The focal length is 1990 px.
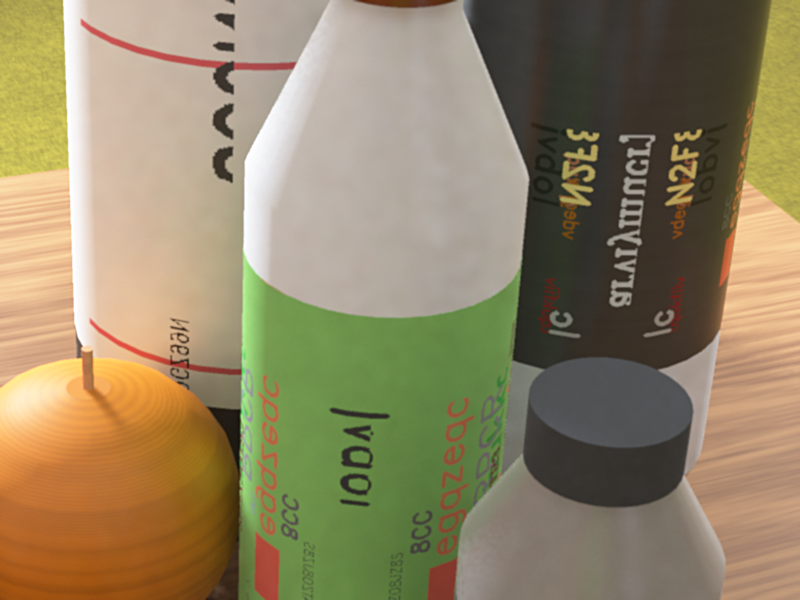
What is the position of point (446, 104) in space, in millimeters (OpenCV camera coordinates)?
(9, -38, 382)

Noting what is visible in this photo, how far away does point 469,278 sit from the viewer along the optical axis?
39.2 cm

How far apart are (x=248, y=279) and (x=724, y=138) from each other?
136 millimetres

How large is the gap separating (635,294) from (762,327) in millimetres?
127

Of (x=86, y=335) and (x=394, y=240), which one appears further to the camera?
(x=86, y=335)

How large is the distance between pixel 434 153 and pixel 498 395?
0.062 metres

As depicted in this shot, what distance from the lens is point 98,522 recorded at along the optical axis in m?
0.425

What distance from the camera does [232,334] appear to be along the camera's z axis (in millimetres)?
470

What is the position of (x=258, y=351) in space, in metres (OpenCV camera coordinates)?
(-0.029, 0.011, 0.411)

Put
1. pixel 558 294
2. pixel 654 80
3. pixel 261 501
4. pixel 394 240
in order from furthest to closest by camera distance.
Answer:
pixel 558 294 > pixel 654 80 > pixel 261 501 > pixel 394 240

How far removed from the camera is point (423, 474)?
1.350ft

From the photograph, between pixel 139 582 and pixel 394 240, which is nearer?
pixel 394 240

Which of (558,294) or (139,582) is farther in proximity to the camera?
(558,294)

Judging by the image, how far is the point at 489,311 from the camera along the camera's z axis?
1.315 ft

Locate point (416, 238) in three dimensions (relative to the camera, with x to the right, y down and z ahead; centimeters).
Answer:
(0.3, -1.2, 38.2)

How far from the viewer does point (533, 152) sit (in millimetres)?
477

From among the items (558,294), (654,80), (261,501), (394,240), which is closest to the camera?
(394,240)

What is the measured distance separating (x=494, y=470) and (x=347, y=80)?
0.098m

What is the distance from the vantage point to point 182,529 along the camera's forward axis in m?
0.434

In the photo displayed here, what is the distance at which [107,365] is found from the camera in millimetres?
454

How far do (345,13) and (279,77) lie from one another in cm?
6.0

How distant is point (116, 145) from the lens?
1.498 feet

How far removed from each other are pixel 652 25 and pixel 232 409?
135 millimetres
